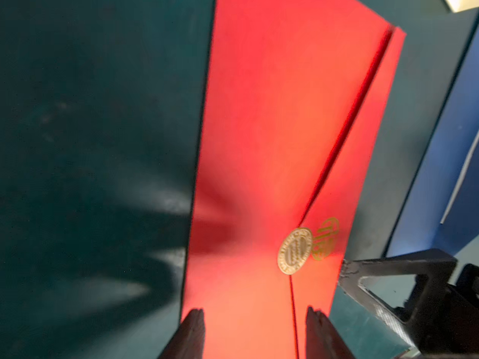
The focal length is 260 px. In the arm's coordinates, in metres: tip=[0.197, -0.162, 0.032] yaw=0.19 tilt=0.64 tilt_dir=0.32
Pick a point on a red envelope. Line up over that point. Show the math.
Red envelope: at (306, 52)
Where the gripper would land: (225, 284)
Gap right in the picture ≈ 0.043 m
Gap up in the picture ≈ 0.088 m
Picture right, in the arm's axes = (cos(yaw), sin(yaw)) = (cos(0.19), sin(0.19)) = (0.982, 0.189)
Picture up, in the arm's axes = (-sin(yaw), cos(yaw)) = (-0.189, 0.982)
Move = gap right × picture right + gap up × picture up = 0.043 × (0.982, 0.189) + 0.088 × (-0.189, 0.982) = (0.026, 0.095) m
New position = tip + move = (0.197, -0.162) + (0.026, 0.095) = (0.223, -0.067) m
Length of the move = √(0.026² + 0.095²) = 0.098 m
Already lined up (within 0.02 m)? 0.098 ≥ 0.02, so no
